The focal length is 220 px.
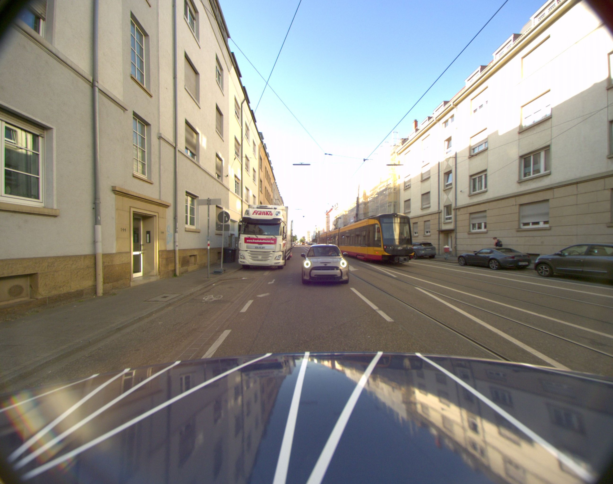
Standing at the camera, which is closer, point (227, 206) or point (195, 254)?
point (195, 254)

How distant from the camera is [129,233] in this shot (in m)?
6.72

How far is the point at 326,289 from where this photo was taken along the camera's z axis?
295 inches

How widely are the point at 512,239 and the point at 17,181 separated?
22.5m

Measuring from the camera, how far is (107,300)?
224 inches

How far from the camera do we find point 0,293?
3.91 meters

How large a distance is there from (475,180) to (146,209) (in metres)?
24.8

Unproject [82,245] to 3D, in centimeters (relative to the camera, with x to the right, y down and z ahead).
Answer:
(-550, 3, 525)

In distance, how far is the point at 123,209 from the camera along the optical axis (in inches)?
255

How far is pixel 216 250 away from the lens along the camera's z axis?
13759 millimetres

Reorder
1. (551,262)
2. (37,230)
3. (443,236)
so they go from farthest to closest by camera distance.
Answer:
1. (443,236)
2. (551,262)
3. (37,230)

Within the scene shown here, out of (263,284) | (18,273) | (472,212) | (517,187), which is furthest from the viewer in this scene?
(472,212)

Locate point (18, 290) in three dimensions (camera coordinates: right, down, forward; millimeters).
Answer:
(-5606, 886, 4167)

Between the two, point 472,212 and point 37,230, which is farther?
point 472,212

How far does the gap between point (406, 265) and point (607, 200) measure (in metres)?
9.51

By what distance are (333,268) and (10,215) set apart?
725 centimetres

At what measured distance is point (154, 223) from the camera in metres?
7.85

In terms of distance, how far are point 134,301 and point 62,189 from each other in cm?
302

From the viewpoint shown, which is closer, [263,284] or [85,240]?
[85,240]

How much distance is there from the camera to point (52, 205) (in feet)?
15.2

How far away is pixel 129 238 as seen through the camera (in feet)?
21.9

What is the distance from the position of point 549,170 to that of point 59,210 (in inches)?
866

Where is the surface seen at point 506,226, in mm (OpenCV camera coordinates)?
(14088, -1273, 15236)
